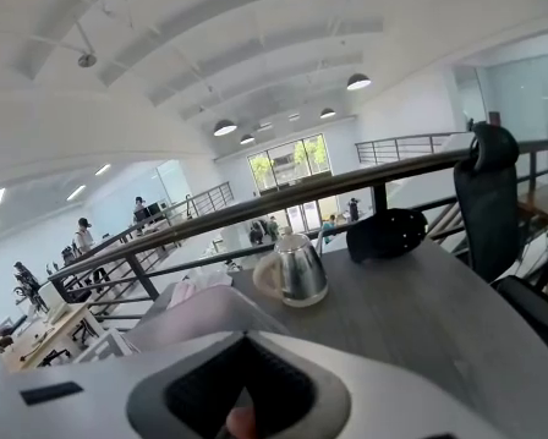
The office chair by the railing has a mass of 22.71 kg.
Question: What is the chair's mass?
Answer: 22.71 kg

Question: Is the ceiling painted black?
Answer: No, it's white.

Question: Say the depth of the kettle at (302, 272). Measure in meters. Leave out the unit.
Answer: 0.49

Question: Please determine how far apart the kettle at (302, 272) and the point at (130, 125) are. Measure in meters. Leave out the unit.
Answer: 4.20

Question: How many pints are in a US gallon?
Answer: 8 pints

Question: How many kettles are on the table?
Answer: One.

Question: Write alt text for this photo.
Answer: A wide-angle view from a table beside a railing, overlooking a bright, white, open office space.

